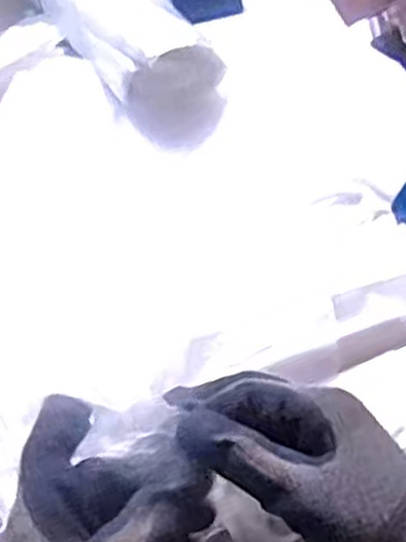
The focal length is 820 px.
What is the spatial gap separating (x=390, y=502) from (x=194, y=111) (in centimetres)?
32.7

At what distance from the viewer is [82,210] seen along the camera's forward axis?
54.4 cm

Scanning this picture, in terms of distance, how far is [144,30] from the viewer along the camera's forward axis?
58.8 cm

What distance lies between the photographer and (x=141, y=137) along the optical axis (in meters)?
0.58

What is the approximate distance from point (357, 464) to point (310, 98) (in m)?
0.34

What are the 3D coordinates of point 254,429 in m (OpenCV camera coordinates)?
(0.023, 0.070, 0.357)

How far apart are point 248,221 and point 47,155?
146mm

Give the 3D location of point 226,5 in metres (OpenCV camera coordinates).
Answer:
(0.018, -0.212, 0.693)

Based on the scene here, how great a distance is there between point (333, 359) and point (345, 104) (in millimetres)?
228

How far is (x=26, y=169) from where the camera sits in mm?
557

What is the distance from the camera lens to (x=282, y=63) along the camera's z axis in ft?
2.14

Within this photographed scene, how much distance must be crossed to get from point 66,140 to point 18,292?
0.420 feet

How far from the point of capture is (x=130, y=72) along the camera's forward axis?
568mm

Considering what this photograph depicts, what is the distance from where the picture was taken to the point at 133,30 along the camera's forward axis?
587 millimetres

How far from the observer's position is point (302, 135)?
0.59 m

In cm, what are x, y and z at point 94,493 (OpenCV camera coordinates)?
(-4.6, 9.5, 33.9)

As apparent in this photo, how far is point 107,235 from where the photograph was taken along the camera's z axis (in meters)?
0.53

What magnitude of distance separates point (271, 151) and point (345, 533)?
12.07 inches
